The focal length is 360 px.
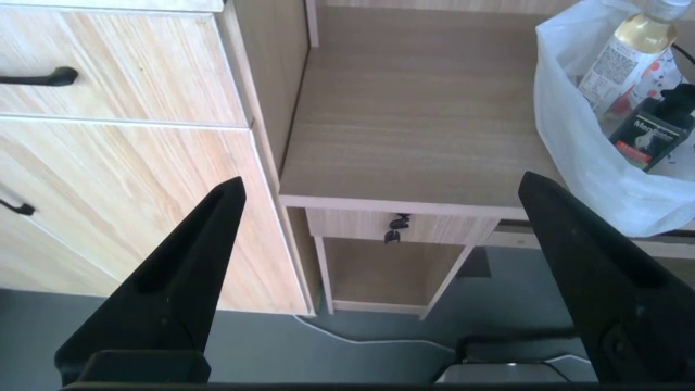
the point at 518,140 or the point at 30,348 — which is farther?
the point at 30,348

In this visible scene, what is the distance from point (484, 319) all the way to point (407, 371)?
11.11 inches

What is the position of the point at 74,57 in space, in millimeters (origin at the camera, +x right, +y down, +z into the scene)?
(-247, -135, 332)

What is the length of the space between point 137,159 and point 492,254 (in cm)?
108.1

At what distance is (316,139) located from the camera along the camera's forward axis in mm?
531

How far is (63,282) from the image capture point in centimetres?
98.0

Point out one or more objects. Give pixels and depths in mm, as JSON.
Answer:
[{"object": "shopping bag", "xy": [570, 163], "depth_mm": 452}]

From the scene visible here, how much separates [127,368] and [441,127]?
1.760 feet

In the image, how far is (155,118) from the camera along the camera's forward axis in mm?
392

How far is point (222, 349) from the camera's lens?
1.052m

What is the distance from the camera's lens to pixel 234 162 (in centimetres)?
44.6

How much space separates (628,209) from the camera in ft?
1.335

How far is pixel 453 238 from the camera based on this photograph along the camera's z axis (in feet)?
1.903

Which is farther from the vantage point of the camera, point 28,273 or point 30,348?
point 30,348

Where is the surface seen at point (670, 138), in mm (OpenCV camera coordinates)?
(391, -79, 431)

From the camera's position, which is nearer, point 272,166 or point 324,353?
point 272,166

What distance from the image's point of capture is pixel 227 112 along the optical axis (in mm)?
376

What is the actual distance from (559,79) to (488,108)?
12.7 cm
